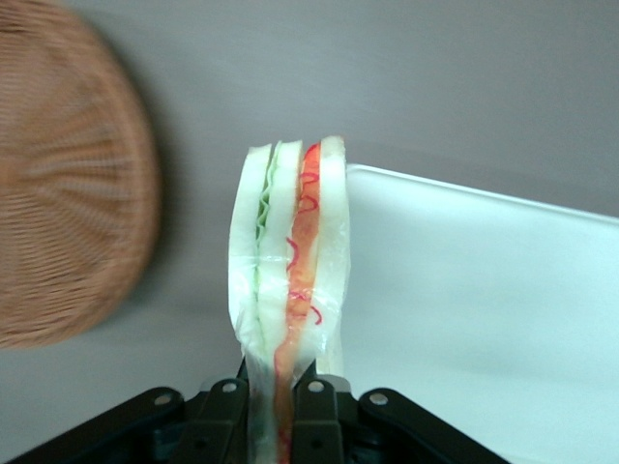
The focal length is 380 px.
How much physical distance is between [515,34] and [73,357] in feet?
1.604

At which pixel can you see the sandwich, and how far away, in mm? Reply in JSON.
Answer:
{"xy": [289, 290], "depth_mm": 137}

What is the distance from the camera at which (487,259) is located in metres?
0.321

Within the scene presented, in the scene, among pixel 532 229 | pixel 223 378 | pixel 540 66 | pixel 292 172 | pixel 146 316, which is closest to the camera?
pixel 223 378

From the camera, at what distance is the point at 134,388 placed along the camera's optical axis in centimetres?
37.9

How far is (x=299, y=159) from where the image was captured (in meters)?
0.162

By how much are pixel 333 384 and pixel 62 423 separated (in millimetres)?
412

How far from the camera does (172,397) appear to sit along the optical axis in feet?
0.360

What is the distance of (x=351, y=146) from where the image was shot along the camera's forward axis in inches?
12.15

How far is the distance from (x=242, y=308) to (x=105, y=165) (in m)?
0.242

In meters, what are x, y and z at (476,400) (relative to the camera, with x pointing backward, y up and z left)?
(-0.354, -0.156, -0.156)

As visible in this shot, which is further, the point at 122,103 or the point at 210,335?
the point at 210,335

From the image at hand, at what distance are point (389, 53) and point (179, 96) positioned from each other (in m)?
0.172

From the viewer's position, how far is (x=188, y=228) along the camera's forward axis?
1.088 ft

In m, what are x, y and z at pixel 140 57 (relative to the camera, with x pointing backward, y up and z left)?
(-0.300, 0.145, 0.138)

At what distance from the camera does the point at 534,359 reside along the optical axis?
340mm

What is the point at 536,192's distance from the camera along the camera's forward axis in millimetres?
306

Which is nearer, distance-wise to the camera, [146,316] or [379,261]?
[379,261]
